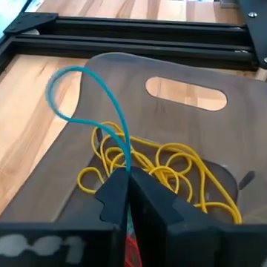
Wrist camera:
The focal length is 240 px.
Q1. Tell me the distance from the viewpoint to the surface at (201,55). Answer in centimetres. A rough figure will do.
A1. 29cm.

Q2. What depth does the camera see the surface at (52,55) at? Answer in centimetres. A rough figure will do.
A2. 31cm.

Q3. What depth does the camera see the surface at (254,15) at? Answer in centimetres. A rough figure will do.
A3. 33cm.

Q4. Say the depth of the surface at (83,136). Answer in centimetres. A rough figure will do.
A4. 22cm.

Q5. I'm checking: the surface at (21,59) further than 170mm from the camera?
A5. Yes.

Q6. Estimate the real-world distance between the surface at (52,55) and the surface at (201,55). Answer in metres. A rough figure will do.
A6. 0.19m.

